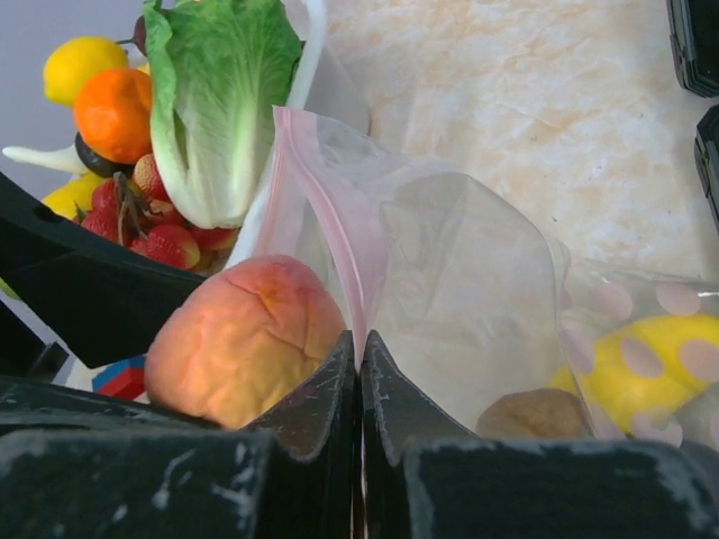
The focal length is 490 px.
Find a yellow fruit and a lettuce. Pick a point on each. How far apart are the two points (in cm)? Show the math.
Yellow fruit: at (83, 56), depth: about 46.8 cm
Lettuce: at (223, 47), depth: about 35.0 cm
Gap in the image plane: about 17.9 cm
Depth gap = 46.8 - 35.0 = 11.8 cm
Distance = sqrt(gap in the image plane^2 + depth gap^2) = sqrt(17.9^2 + 11.8^2) = 21.4 cm
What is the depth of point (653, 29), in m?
0.42
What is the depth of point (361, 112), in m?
0.50
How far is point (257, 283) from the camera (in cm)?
14.4
